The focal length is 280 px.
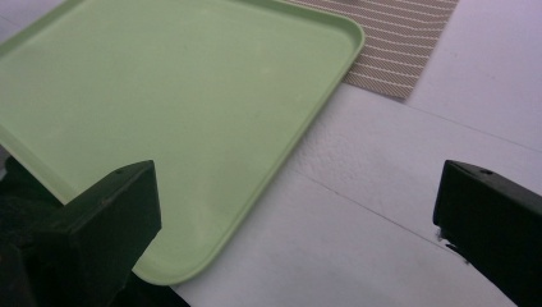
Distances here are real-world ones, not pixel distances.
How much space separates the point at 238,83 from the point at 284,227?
13.6cm

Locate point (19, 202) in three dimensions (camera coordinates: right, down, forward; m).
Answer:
(-0.230, 0.045, 0.253)

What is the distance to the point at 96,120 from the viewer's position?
25.5 cm

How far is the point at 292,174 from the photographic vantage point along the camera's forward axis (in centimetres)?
20.1

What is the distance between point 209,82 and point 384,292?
215 millimetres

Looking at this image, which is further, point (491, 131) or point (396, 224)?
point (491, 131)

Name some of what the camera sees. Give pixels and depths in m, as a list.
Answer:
- tray (166,122): 0.241 m

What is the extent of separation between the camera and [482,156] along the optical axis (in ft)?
0.617

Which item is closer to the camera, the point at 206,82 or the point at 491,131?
the point at 491,131

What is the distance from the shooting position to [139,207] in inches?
3.07

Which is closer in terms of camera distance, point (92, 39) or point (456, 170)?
point (456, 170)

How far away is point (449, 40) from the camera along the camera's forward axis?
24.5 cm

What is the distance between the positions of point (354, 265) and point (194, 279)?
0.325ft

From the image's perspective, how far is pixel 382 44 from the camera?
0.831 feet

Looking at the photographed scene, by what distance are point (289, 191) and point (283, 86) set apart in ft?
0.318

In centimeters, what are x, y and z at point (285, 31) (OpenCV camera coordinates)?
(1.5, -12.2, 27.8)

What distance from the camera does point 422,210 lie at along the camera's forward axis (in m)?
0.176

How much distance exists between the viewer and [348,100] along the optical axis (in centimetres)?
22.7
